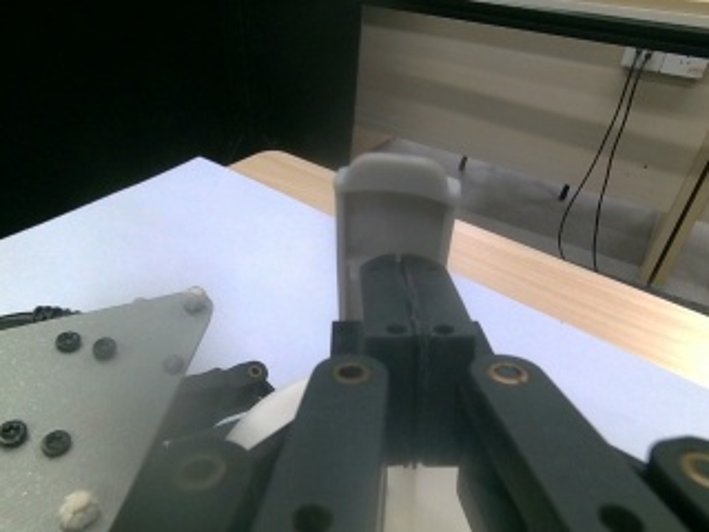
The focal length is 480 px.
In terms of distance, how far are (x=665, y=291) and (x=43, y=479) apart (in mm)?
1681

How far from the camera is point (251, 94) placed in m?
1.059

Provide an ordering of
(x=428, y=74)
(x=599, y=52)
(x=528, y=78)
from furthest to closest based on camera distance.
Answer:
(x=428, y=74)
(x=528, y=78)
(x=599, y=52)

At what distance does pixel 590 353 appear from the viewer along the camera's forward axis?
30.6cm

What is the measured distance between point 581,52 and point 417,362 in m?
1.365

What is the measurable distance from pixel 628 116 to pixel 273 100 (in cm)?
89.3

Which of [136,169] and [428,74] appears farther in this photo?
[428,74]

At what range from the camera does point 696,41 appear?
2.534 feet

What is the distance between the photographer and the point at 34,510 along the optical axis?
0.245ft

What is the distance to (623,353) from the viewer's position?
307 mm

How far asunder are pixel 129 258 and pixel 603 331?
367 millimetres

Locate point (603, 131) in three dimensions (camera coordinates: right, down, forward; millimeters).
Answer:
(660, -355, 1265)

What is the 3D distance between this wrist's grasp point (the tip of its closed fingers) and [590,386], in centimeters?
22.7

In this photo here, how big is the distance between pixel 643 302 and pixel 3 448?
0.416 m

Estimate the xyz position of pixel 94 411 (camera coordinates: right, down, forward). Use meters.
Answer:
(-0.049, 0.027, 0.090)

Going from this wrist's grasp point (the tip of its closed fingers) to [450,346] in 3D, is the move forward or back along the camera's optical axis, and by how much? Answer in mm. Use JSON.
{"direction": "back", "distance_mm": 34}

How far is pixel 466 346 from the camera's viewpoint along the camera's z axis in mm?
78

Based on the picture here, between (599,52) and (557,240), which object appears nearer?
(599,52)

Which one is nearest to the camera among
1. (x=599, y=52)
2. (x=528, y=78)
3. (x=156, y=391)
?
(x=156, y=391)

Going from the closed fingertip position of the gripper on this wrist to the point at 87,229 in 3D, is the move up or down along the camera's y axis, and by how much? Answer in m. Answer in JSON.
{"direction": "up", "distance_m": 0.038}

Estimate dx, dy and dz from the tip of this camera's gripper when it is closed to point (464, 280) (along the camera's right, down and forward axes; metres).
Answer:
(0.074, 0.004, 0.252)

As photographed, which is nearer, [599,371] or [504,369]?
[504,369]

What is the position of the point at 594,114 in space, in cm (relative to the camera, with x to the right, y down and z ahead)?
(63.0, -39.8, 125.2)

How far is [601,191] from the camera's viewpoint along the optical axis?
133.1 cm

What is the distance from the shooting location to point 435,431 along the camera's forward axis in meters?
0.082

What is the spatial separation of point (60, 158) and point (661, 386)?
0.886 m

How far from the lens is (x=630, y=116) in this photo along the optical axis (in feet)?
3.996
